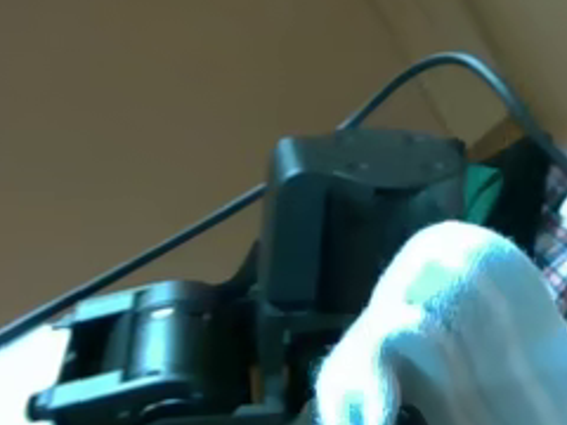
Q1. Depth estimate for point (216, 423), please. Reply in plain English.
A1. It's 26.6 cm away.

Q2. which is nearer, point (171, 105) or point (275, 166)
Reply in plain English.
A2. Point (275, 166) is closest.

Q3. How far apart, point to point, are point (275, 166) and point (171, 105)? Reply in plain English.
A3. Approximately 67.4 cm.

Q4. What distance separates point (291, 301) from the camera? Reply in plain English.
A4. Point (291, 301) sits about 27.1 cm away.

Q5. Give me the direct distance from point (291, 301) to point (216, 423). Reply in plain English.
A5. Around 4.7 cm, point to point.

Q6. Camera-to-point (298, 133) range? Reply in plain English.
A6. Maybe 97.6 cm.

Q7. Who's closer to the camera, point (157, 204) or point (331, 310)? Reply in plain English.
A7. Point (331, 310) is nearer.

